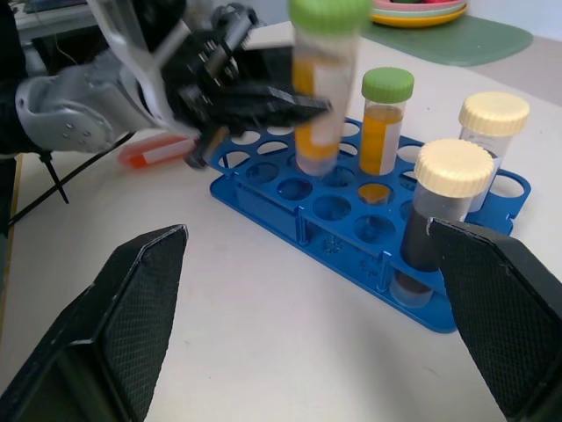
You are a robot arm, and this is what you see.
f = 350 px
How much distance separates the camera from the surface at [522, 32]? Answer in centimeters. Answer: 58.7 centimeters
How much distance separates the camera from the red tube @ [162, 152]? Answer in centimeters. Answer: 37.4 centimeters
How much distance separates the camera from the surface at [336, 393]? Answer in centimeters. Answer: 19.7 centimeters
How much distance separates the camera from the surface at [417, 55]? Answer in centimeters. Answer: 54.7 centimeters
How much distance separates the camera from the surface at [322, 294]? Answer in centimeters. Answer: 24.7 centimeters
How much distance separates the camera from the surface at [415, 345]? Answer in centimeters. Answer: 21.3 centimeters
